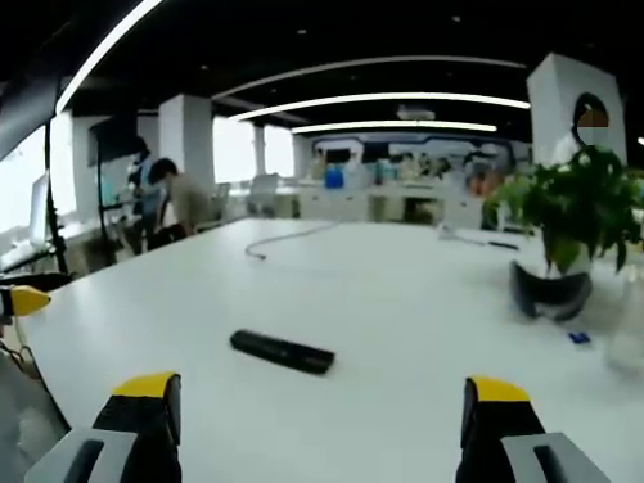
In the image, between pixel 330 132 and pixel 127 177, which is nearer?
pixel 127 177

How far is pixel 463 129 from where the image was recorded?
4.77 m

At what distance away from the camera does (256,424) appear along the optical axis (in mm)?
222

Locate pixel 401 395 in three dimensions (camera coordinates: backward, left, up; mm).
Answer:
(-257, -89, -169)

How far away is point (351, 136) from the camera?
5398 mm

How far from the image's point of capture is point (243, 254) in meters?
0.77

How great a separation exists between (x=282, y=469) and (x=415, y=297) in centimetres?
38.8

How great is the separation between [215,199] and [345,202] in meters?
1.30

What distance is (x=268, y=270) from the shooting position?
650mm

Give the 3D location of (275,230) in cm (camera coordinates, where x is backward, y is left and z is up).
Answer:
(-108.5, 18.6, 4.4)

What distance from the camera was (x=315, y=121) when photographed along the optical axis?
5.46 meters

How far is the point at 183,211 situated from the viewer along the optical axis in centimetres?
204.9

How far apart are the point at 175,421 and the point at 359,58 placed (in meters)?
3.99

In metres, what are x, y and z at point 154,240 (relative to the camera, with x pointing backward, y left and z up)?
(-2.080, 1.473, 0.012)

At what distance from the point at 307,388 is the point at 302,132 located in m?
5.86

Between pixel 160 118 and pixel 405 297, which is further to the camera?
pixel 160 118

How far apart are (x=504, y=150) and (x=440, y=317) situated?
5873 millimetres

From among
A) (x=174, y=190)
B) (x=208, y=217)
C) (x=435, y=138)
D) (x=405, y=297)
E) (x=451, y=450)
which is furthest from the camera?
(x=435, y=138)

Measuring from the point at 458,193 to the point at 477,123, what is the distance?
3.41 m

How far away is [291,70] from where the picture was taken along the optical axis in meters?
3.33

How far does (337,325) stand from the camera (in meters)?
0.41

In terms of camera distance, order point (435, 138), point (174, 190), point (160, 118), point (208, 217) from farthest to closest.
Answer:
1. point (435, 138)
2. point (160, 118)
3. point (208, 217)
4. point (174, 190)
